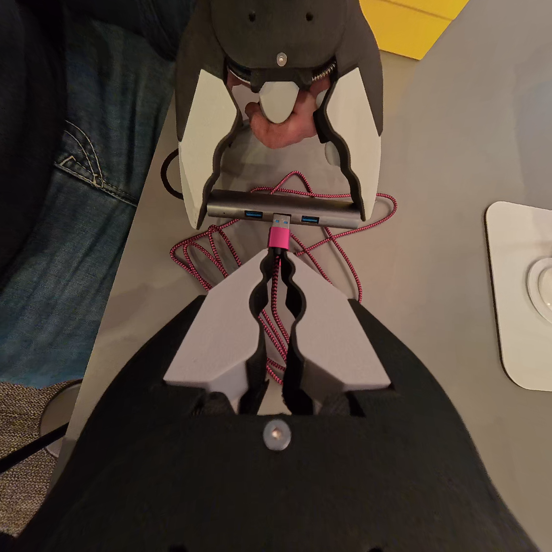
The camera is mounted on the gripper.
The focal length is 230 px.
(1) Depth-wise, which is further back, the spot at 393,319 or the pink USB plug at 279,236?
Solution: spot at 393,319
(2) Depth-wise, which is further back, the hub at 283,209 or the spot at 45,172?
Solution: spot at 45,172
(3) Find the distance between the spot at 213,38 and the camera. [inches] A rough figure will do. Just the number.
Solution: 5
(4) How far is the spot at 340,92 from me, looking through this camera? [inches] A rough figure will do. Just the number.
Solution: 6
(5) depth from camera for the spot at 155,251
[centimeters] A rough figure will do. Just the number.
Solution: 23
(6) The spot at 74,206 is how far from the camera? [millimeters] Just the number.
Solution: 245
